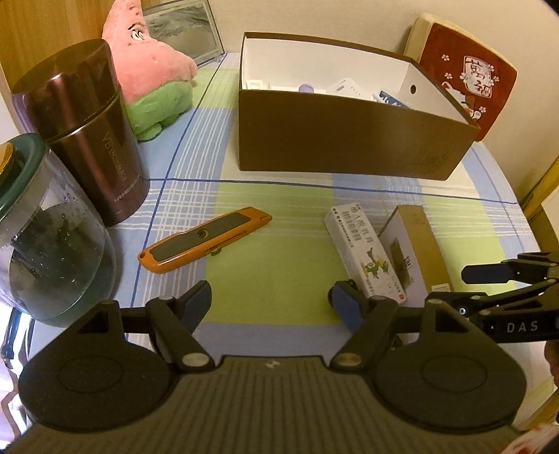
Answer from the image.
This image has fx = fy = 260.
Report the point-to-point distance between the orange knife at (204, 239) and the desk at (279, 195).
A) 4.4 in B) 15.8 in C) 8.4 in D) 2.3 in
A) 4.4 in
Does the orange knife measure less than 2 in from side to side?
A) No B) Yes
B) Yes
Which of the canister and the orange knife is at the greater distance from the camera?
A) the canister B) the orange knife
B) the orange knife
